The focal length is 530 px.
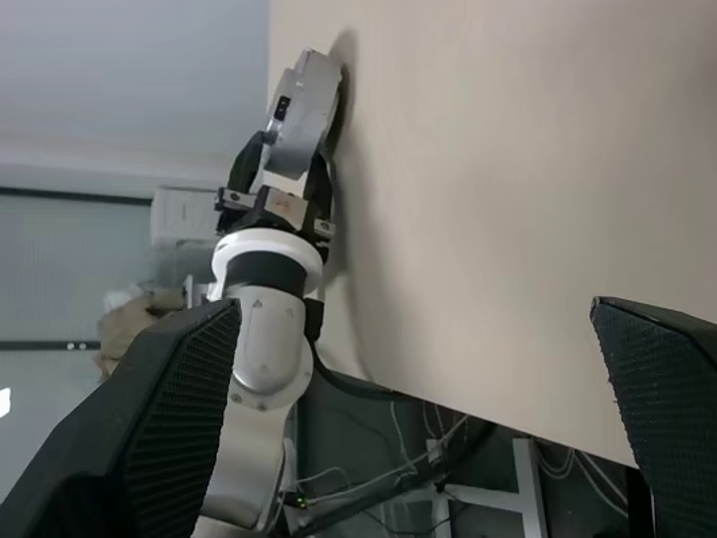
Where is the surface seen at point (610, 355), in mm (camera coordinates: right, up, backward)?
(45, -16, -96)

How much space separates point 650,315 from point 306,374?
8.95 inches

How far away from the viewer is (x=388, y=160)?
11.61 inches

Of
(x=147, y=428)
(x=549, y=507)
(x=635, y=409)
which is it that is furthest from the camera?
(x=549, y=507)

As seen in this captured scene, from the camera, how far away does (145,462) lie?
0.207 feet

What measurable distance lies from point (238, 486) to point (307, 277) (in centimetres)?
12.4

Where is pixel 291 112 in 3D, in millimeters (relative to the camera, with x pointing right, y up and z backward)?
(-42, 98, -330)

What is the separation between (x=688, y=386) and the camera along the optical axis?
0.243ft

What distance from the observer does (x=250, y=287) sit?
29.5 centimetres

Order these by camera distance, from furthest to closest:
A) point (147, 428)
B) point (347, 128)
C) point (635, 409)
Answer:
point (347, 128)
point (635, 409)
point (147, 428)

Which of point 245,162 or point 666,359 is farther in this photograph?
point 245,162

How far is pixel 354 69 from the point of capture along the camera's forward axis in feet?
1.096

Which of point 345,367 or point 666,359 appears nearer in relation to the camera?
point 666,359

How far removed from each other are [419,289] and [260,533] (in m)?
0.145

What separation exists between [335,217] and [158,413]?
12.38 inches

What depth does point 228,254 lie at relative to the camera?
31.4 centimetres

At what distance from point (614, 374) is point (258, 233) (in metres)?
0.242

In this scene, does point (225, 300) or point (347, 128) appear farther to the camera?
point (347, 128)

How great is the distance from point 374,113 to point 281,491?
0.223m

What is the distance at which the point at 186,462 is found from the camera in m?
0.075

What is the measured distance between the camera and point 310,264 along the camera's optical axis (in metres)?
0.322

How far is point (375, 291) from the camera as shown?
31.9 cm

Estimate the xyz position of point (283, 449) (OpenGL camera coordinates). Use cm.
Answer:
(-3.9, -9.5, -28.0)
